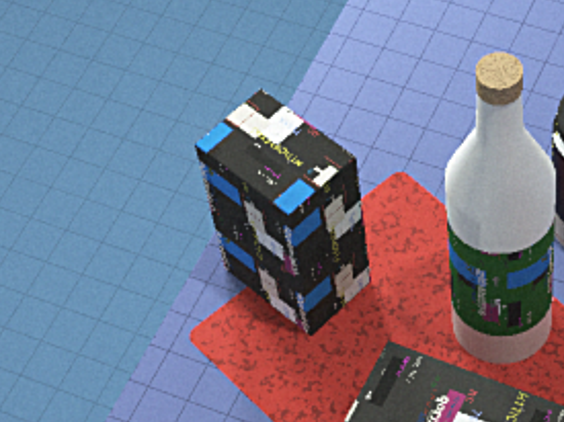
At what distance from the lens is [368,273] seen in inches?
55.35

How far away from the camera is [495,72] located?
114.0 cm

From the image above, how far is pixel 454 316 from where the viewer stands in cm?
135.9

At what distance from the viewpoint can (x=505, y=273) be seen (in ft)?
4.138

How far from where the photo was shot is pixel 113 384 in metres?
2.359

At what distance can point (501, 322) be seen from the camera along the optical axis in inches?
51.75

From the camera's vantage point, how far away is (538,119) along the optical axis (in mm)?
1494

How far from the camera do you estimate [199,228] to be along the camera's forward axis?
2.489 m
